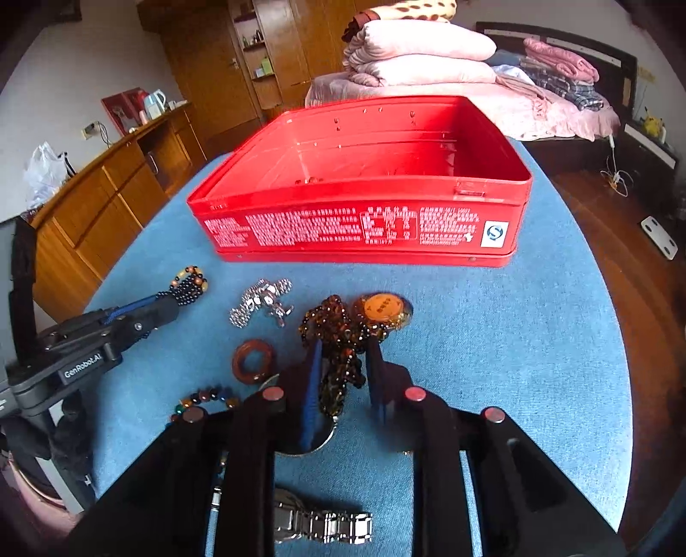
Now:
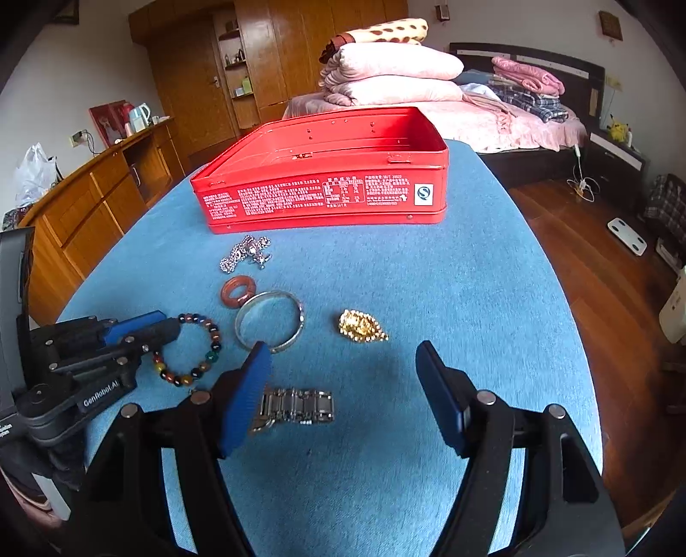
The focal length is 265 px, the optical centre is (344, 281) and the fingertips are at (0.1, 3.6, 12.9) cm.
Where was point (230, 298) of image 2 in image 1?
[243, 371]
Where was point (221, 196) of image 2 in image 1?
[225, 221]
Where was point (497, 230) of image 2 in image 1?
[570, 280]
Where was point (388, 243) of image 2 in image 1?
[445, 300]
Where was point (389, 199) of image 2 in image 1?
[449, 237]
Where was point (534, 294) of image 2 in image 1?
[603, 378]
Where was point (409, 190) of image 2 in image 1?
[477, 228]
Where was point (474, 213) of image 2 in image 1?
[544, 253]
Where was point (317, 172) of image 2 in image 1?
[354, 199]
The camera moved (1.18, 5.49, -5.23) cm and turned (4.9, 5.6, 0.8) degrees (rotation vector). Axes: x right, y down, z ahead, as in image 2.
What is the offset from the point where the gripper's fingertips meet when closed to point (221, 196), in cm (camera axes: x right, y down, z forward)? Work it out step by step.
In image 1: (225, 221)
Lens distortion: too large to triangulate
Depth ≈ 22.8 cm
Right of the camera ≈ -12.0 cm
Down from the camera ≈ -8.3 cm
Offset = (right, down, depth) − fingertips = (-12.0, -8.3, 22.8) − (0.1, 3.6, 12.9) = (-12.1, -11.9, 9.9) cm
Would closing now pinch that exact spot? no
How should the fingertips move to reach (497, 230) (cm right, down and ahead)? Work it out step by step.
In image 1: (570, 280)
Lens distortion: too large to triangulate
Depth ≈ 20.9 cm
Right of the camera ≈ 14.0 cm
Down from the camera ≈ -4.7 cm
Offset = (right, down, depth) − fingertips = (14.0, -4.7, 20.9) − (0.1, 3.6, 12.9) = (13.9, -8.3, 8.0) cm
Would closing now pinch that exact spot? no
